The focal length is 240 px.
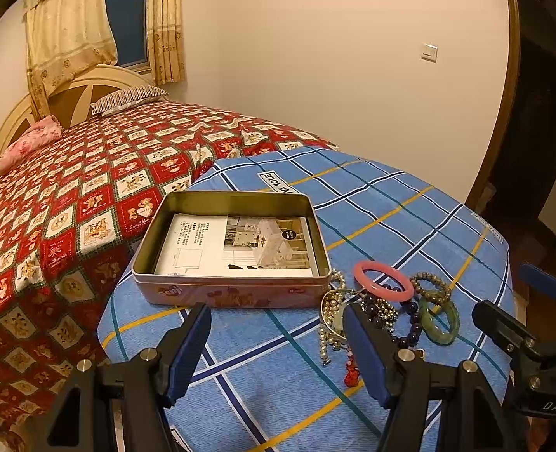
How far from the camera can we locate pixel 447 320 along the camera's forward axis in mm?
219

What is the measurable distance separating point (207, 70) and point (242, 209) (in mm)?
2412

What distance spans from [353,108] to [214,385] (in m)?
1.559

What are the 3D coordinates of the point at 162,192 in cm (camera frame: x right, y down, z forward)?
(-22.4, -6.8, 42.4)

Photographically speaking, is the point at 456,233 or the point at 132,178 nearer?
the point at 456,233

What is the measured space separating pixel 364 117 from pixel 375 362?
152.5 cm

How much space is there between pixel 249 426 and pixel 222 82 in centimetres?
264.9

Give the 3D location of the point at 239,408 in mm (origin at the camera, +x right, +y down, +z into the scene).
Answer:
(-30, 144, 147)

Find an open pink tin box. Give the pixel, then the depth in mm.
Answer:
[231,291], 213 mm

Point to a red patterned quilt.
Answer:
(60, 218)

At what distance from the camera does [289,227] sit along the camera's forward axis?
1.095 feet

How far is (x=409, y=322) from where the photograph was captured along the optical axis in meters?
0.222

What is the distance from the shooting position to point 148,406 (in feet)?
0.147

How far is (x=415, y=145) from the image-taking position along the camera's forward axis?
115.1 centimetres

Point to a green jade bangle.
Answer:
[439, 321]

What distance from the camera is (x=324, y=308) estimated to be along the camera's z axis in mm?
232

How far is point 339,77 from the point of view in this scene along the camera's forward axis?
1.286 m

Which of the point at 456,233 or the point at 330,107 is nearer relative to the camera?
the point at 456,233

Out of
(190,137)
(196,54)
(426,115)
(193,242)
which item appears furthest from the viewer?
(196,54)

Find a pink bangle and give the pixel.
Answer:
(384, 285)

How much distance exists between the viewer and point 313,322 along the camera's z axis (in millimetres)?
226
